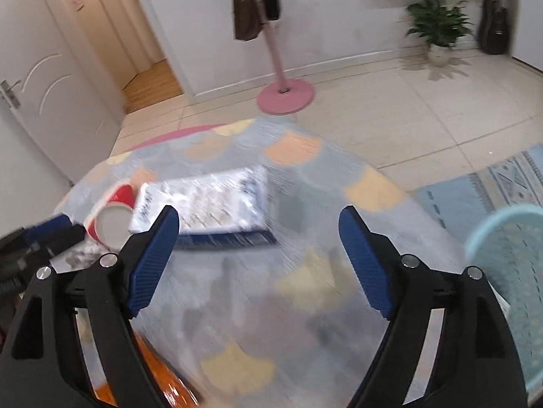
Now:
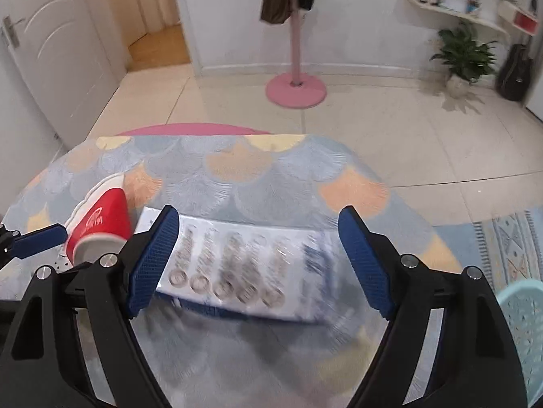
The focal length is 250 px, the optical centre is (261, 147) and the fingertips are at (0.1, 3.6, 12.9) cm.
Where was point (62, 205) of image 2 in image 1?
[85, 209]
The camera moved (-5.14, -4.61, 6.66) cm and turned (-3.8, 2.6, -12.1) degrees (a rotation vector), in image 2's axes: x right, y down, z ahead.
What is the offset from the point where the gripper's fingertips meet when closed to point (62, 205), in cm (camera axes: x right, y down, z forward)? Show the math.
Same point in image 1: (85, 209)
Lens distortion: too large to triangulate
Depth by eye ≈ 20.3 cm
Right of the camera ≈ -21.8 cm
Down from the camera ≈ 6.3 cm
From the fingertips = (right, down, depth) - fingertips = (-21.8, 6.3, 20.3) - (0.1, 3.6, 12.9) = (-21.9, 2.7, 7.4) cm
Between the fingers? no
